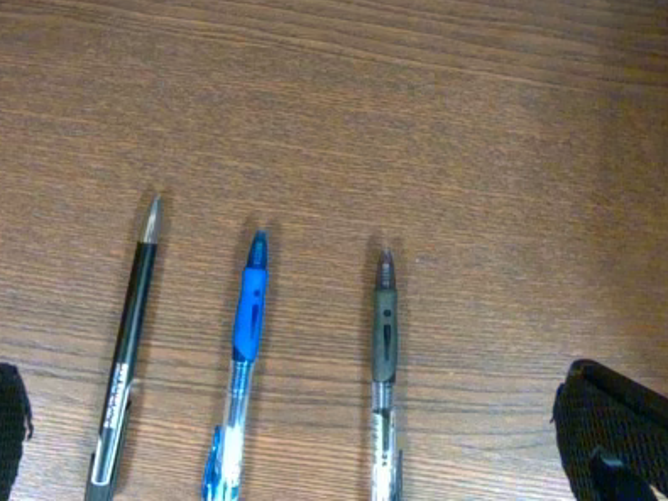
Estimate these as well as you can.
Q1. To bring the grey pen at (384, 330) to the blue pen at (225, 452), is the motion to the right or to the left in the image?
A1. Left

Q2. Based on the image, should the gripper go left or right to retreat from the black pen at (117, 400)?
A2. Right

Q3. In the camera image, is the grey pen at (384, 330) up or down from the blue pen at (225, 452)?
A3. Up

